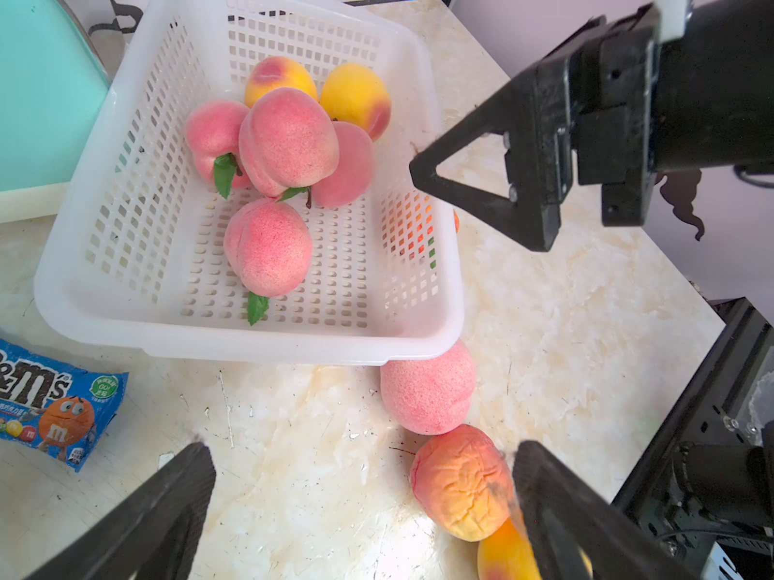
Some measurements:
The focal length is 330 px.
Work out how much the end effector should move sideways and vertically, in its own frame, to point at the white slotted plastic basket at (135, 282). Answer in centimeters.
16.5 cm to the left and 2.3 cm down

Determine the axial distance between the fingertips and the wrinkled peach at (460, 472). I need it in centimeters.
8.8 cm

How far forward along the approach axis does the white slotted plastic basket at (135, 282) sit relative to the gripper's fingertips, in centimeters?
15.1 cm

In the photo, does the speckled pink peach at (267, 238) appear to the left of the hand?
yes

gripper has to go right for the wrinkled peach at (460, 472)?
yes

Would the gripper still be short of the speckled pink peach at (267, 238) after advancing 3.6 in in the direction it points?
yes

